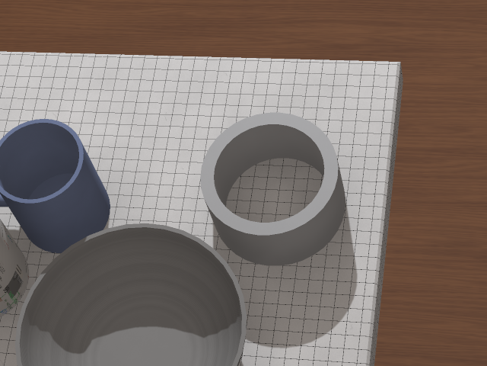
camera to the spot at pixel (281, 242) distance pls
(Unit: meters) Number only.
1.053
camera to the spot at pixel (406, 120) distance pls
(Unit: meters) Number only.
2.115
camera to the spot at pixel (46, 322) distance pls
(Unit: meters) Number only.
1.064
